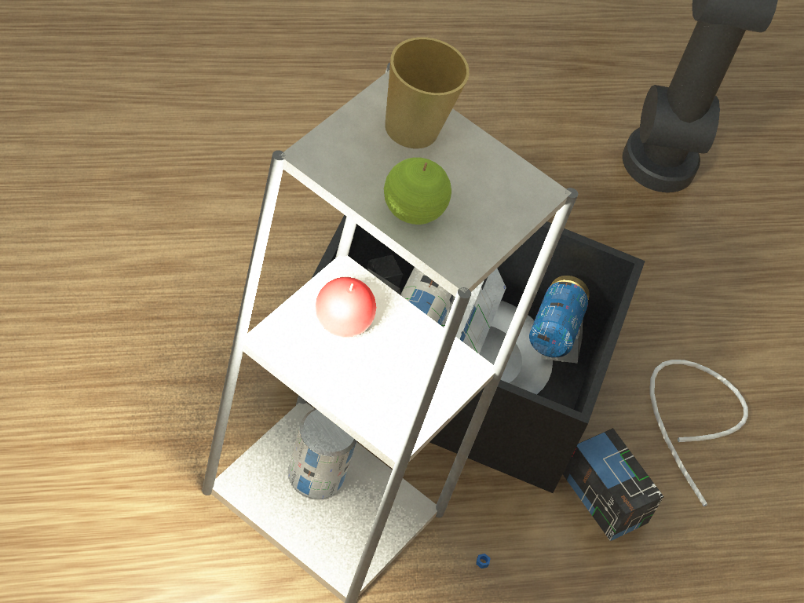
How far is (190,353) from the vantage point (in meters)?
2.402

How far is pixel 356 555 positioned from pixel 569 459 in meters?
0.308

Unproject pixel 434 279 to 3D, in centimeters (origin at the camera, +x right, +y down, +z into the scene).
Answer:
(3.2, -2.1, 173.4)

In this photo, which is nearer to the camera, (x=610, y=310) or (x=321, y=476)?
(x=321, y=476)

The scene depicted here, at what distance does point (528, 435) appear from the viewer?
2307 millimetres

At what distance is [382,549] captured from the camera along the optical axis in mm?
2259

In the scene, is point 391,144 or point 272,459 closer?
point 391,144

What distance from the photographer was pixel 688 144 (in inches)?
106.08

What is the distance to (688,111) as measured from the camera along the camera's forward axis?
265.7 centimetres

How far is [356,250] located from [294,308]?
511 mm

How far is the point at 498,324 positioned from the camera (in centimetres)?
252.7

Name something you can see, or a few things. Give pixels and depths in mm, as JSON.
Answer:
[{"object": "jar", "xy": [560, 316], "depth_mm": 2379}, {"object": "cup", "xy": [426, 74], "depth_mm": 1817}]

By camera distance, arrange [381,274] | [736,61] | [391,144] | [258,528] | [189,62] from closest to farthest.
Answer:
[391,144] < [258,528] < [381,274] < [189,62] < [736,61]

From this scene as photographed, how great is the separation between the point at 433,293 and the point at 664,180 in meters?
0.562

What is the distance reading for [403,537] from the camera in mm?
2276

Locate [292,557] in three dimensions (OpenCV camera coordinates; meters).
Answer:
(-0.138, 0.322, 2.234)

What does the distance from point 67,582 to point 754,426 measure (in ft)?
3.252

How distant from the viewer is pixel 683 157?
274.6 cm
